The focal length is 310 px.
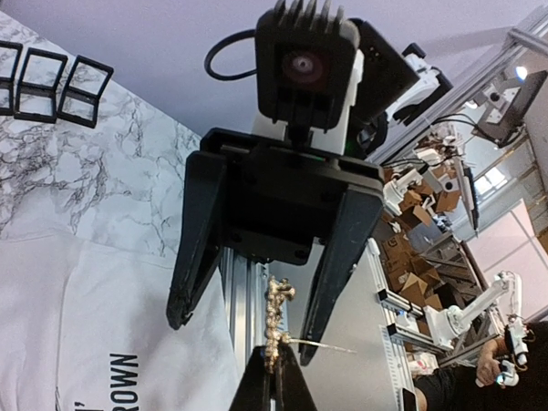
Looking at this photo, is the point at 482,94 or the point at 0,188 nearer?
the point at 0,188

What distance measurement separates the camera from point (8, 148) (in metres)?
0.298

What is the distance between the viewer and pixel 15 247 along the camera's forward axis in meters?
0.250

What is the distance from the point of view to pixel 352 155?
0.266 meters

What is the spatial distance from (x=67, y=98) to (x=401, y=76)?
49.5 centimetres

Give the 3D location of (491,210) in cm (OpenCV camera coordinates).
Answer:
(333.8, 10.0, 397.3)

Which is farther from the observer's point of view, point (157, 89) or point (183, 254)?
point (157, 89)

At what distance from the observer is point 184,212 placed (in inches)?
5.24

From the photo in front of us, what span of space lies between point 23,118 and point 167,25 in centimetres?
34.5

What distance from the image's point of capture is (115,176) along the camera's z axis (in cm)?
41.5

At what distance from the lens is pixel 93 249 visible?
0.324m

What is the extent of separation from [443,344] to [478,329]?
2539 mm

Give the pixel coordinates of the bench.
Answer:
[119, 179]

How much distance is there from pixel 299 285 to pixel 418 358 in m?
2.059

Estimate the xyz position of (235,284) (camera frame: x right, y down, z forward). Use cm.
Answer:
(-6.1, 12.6, 48.1)

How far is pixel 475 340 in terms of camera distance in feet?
8.504

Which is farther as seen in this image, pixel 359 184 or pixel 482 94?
pixel 482 94

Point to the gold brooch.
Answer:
(274, 314)

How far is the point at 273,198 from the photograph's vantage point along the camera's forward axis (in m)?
0.171
